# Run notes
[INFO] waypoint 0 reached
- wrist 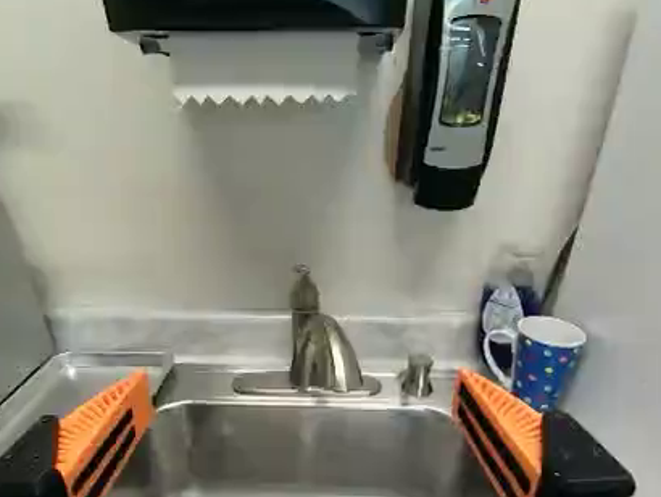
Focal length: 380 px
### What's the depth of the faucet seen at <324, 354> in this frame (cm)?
43.7 cm.

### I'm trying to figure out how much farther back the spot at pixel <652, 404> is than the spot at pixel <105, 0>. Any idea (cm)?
8.3 cm.

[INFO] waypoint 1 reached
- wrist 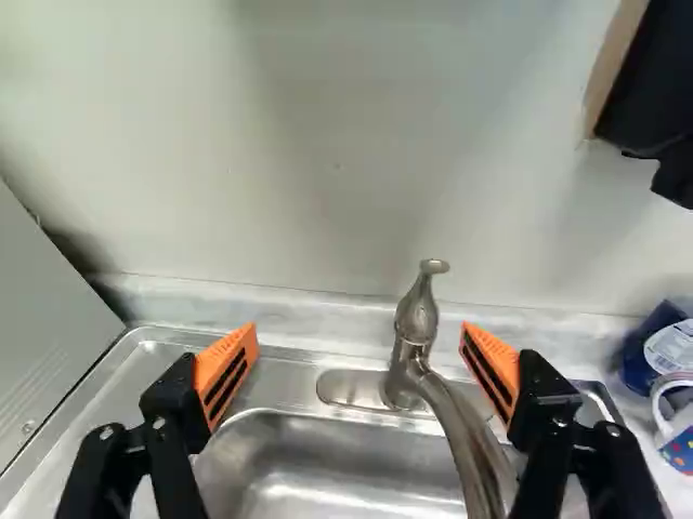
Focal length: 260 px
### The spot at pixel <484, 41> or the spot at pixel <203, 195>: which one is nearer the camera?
The spot at pixel <484, 41>.

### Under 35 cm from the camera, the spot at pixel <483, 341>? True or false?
True.

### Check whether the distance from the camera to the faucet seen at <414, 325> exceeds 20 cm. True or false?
True.

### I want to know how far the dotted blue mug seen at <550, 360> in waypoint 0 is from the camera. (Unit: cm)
56.3 cm.

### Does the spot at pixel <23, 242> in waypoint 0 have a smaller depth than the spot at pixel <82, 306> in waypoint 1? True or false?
False.

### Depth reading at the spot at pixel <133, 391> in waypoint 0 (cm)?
15.2 cm.

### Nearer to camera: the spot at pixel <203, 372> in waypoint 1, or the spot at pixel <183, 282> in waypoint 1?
The spot at pixel <203, 372> in waypoint 1.

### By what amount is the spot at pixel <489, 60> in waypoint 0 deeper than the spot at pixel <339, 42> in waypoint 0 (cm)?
10.0 cm.

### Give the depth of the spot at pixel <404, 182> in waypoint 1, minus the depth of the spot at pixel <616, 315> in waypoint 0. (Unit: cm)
-24.7 cm.

